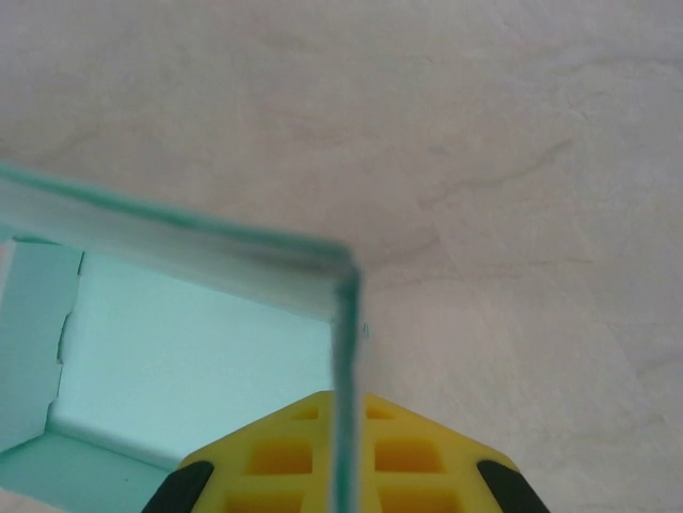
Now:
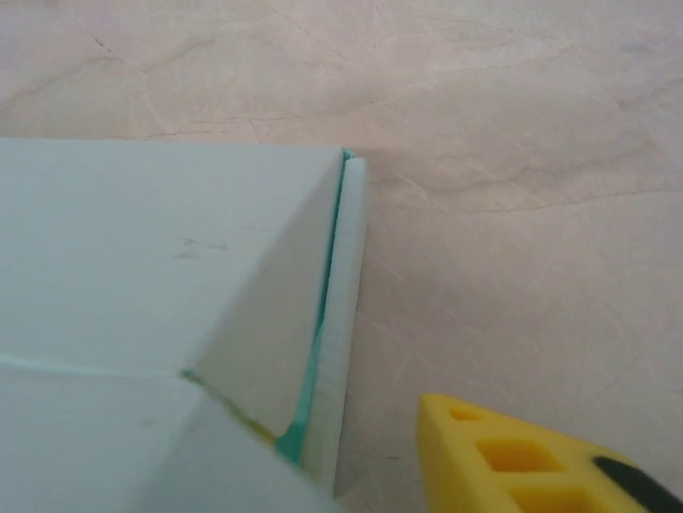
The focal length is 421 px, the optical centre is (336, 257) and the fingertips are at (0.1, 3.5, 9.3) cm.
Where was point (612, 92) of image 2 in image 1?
[415, 192]
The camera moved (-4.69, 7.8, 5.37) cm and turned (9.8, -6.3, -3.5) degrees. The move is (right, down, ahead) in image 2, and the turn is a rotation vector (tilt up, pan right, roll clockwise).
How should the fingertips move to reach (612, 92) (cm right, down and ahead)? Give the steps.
Match in image 1: (415, 192)
Lens distortion: small
Without the rotation = (415, 192) rotated by (-9.8, 6.3, 3.5) degrees = (465, 270)
Disparity in y = 270 - 92 = 178 px
Pixels from centre = 270 - 257 = 13 px
Depth = (focal length × move down - pixels from centre × move ahead) / disparity = (421 × 7.8 - 13 × 5.37) / 178 = (3283.8 - 69.81) / 178 = 3213.99 / 178 = 18.1 cm
Right of the camera ≈ 12.0 cm
Down from the camera ≈ -7.2 cm
Offset = (right, down, depth) - fingertips = (12.0, -7.2, 18.1) - (0.1, 3.5, 9.3) = (11.9, -10.7, 8.8) cm
Would the fingertips close on that exact spot? no
